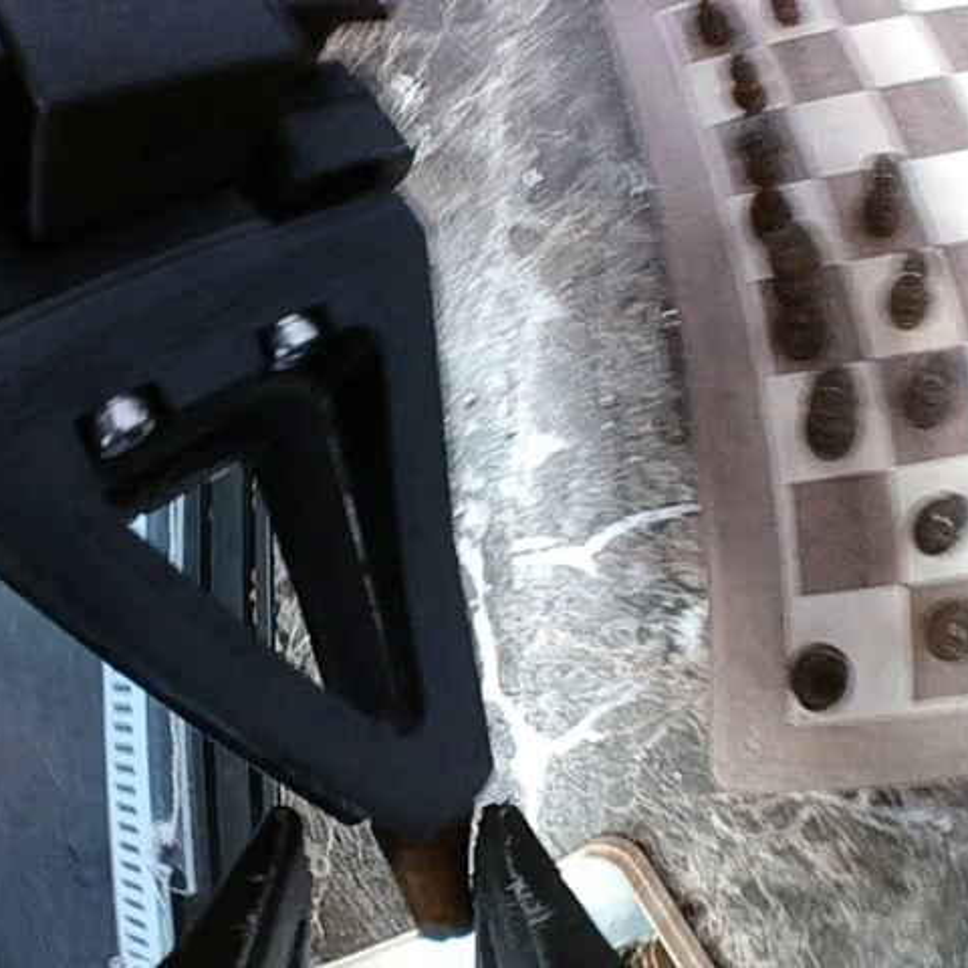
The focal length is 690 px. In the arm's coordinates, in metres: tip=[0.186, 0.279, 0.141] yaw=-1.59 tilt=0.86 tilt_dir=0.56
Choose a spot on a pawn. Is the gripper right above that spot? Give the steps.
Pawn: pixel (880, 210)
Going straight down, the gripper lands at: (616, 734)
Error right in the image ≈ 0.103 m
Error up in the image ≈ 0.137 m
Image right, in the arm's axes = (cos(yaw), sin(yaw)) = (cos(-1.59), sin(-1.59)) = (-0.019, -1.000)
Image up, in the arm's axes = (-sin(yaw), cos(yaw)) = (1.000, -0.019)
Move = error right · image right + error up · image up = 0.103 · (-0.019, -1.000) + 0.137 · (1.000, -0.019) = (0.135, -0.106) m
New position = tip + move = (0.186, 0.279) + (0.135, -0.106) = (0.321, 0.173) m
Distance to move = √(0.135² + (-0.106)²) = 0.172 m
Lined up (within 0.02 m)? 0.172 ≥ 0.02, so no
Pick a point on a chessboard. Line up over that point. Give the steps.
Chessboard: pixel (854, 156)
Going straight down, the gripper lands at: (616, 734)
Error right in the image ≈ 0.104 m
Error up in the image ≈ 0.164 m
Image right, in the arm's axes = (cos(yaw), sin(yaw)) = (cos(-1.59), sin(-1.59)) = (-0.019, -1.000)
Image up, in the arm's axes = (-sin(yaw), cos(yaw)) = (1.000, -0.019)
Move = error right · image right + error up · image up = 0.104 · (-0.019, -1.000) + 0.164 · (1.000, -0.019) = (0.162, -0.107) m
New position = tip + move = (0.186, 0.279) + (0.162, -0.107) = (0.348, 0.172) m
Distance to move = √(0.162² + (-0.107)²) = 0.194 m
Lined up before the move (within 0.02 m)? 0.194 ≥ 0.02, so no
